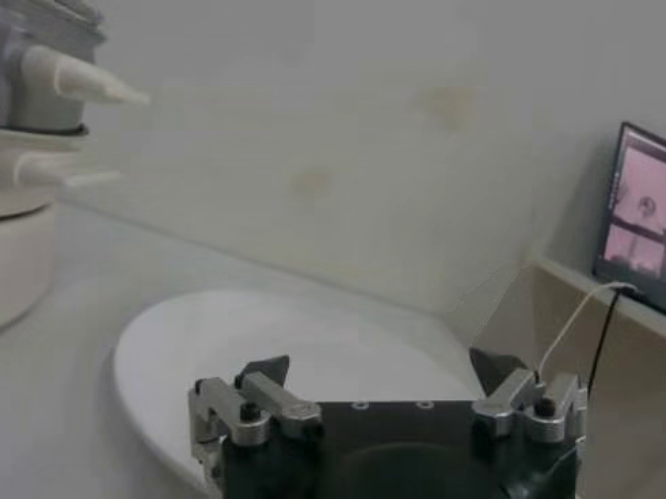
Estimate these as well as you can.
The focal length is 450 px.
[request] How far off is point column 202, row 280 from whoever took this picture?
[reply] 551 mm
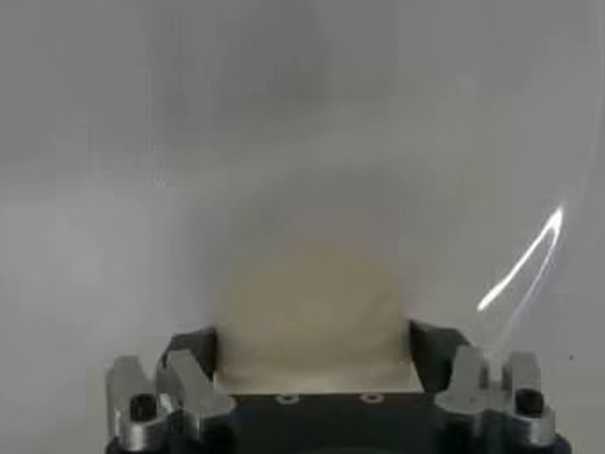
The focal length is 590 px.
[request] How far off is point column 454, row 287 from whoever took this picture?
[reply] 256 mm
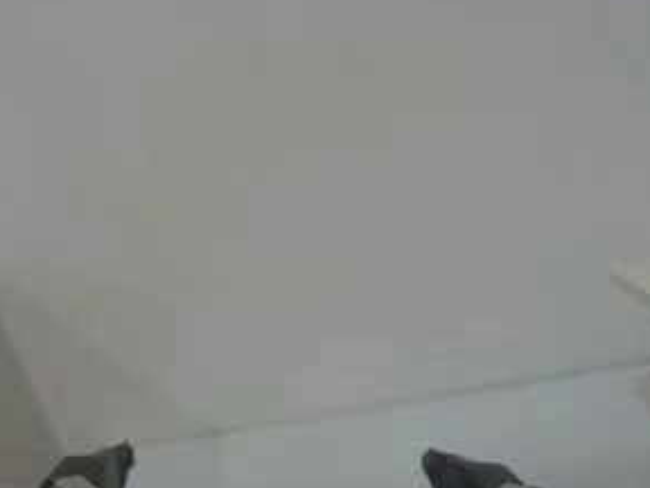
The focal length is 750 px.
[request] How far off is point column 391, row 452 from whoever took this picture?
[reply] 597 mm
